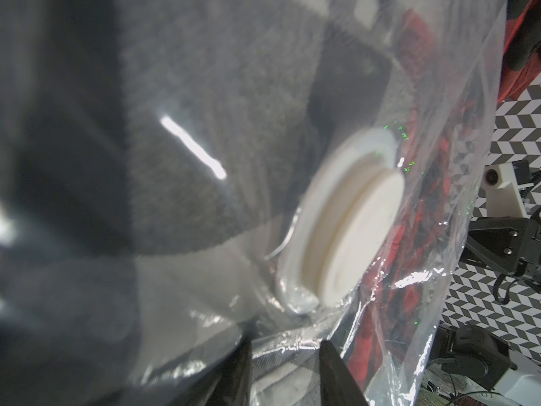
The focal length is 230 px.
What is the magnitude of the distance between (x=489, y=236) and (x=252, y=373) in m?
0.344

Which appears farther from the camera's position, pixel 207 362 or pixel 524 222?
pixel 524 222

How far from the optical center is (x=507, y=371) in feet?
1.136

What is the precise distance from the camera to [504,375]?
1.145ft

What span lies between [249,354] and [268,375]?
0.100ft

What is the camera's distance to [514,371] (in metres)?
0.341

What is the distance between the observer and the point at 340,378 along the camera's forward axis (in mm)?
68

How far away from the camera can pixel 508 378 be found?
34.7 cm

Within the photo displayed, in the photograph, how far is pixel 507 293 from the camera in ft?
1.838

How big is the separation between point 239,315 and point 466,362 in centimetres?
47.5

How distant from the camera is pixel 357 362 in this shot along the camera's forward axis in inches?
5.05

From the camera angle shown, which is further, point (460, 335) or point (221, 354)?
point (460, 335)

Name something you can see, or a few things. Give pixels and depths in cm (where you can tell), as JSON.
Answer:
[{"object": "valve cap", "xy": [350, 240]}, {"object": "vacuum bag", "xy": [284, 343], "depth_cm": 10.5}]

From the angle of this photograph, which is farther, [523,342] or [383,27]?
[523,342]

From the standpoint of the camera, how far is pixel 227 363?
0.075 meters

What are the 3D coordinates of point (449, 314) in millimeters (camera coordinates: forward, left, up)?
(704, -538, -315)

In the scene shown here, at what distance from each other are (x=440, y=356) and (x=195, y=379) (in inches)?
19.00

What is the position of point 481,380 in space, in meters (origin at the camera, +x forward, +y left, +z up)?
(0.368, -0.332, -0.263)
